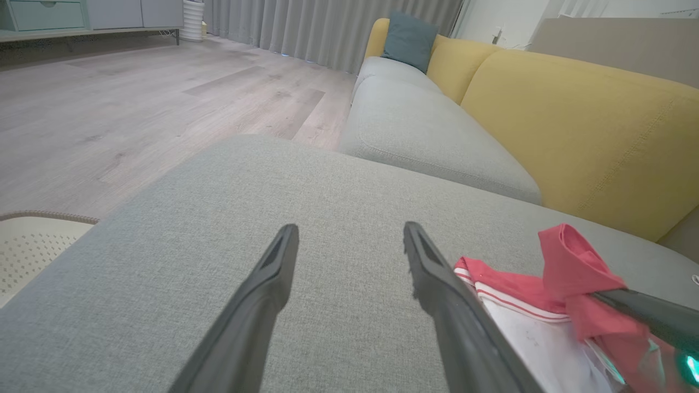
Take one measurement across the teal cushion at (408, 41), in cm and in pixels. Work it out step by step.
True size ~ 42.8 cm
Opposite edges: (388, 34), (431, 49)
Size in the image = sqrt((431 - 388)**2 + (49 - 34)**2) = 46 px
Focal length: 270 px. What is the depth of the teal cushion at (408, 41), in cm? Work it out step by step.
Depth = focal length * true size / size in the image = 270 * 42.8 / 46 = 251.2 cm
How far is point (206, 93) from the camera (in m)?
1.62
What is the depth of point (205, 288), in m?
0.22
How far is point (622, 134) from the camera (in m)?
0.60
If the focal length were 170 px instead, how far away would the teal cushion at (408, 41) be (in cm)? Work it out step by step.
Depth = focal length * true size / size in the image = 170 * 42.8 / 46 = 158.2 cm
